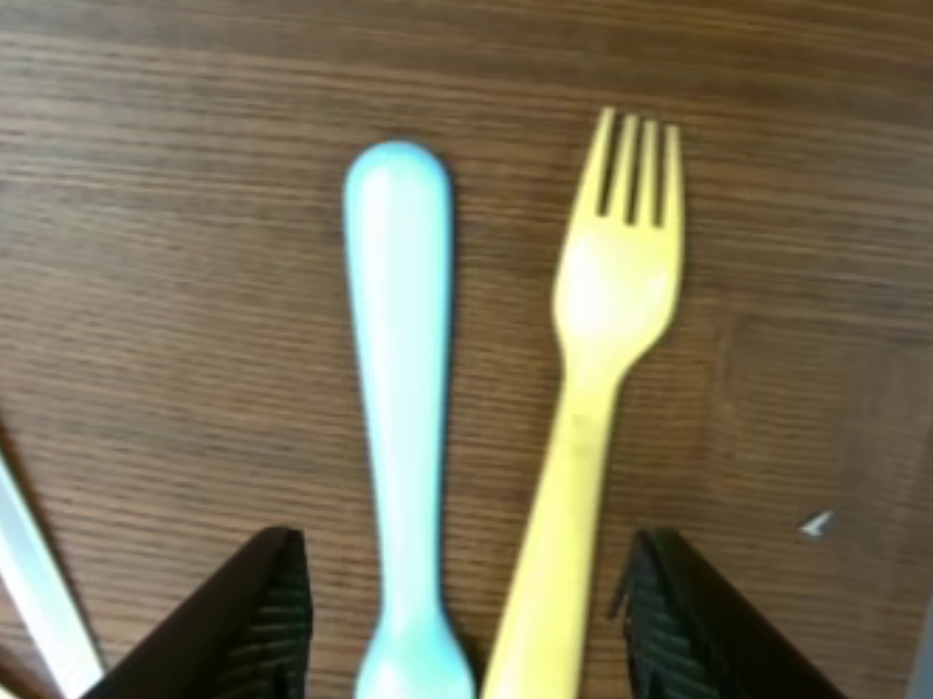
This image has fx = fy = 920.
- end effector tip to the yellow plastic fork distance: 10.9 centimetres
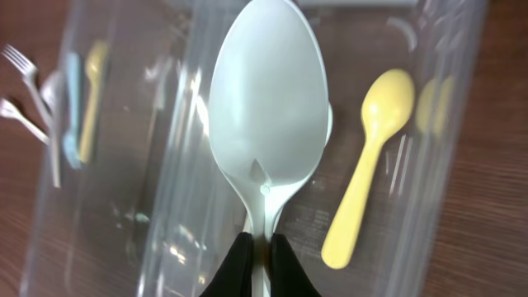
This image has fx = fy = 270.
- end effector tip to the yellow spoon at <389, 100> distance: 15.5 centimetres
